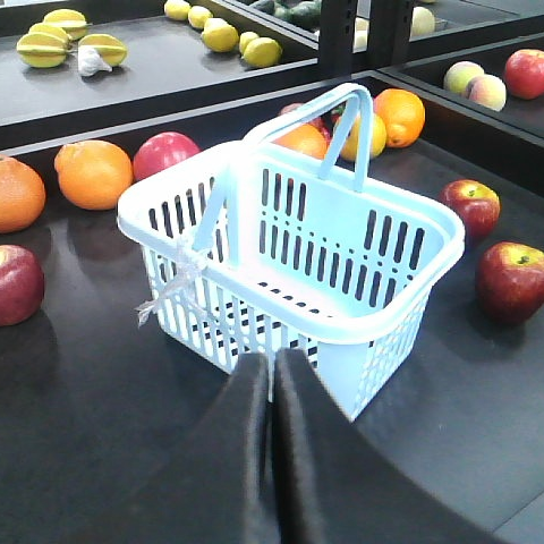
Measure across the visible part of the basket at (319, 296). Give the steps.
Real span ≈ 28.9 cm
Edge pixels: (213, 147), (382, 384)
Span in pixels = √((382 − 213)² + (384 − 147)²) = 291 px
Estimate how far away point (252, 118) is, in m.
0.926
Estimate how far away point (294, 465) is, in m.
0.078
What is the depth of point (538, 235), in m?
0.726
